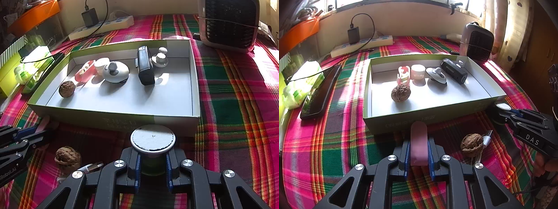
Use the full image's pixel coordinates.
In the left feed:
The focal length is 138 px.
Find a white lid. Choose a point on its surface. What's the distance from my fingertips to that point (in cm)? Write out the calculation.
Where the fingertips would meet: pixel (152, 140), depth ≈ 12.9 cm
White lid: pixel (153, 140), depth ≈ 10.1 cm
Ahead = object depth - fingertip depth = 10.1 - 12.9 = -2.8 cm
Right of the fingertips ≈ 0.0 cm
Down from the fingertips ≈ -0.8 cm
Total distance = sqrt(ahead^2 + right^2 + down^2) = sqrt((-2.8)^2 + 0.0^2 + (-0.8)^2) = 2.9 cm
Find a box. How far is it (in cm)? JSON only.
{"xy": [117, 118], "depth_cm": 12.3}
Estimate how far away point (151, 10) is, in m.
0.452
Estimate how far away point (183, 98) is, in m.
0.163
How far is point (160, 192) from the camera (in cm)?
10.2
